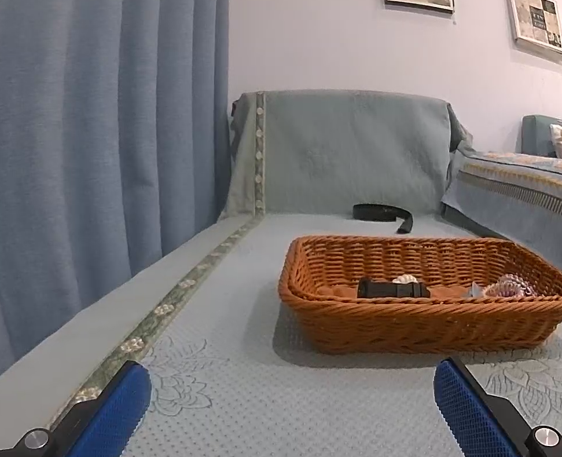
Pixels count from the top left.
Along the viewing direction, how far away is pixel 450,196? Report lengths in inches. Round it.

43 inches.

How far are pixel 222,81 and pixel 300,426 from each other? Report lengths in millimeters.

1334 millimeters.

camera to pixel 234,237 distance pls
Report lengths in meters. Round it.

0.81 meters.

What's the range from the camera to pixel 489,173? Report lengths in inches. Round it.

35 inches.

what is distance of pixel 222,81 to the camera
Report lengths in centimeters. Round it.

131 centimeters.

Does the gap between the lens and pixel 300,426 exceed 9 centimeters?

Yes.

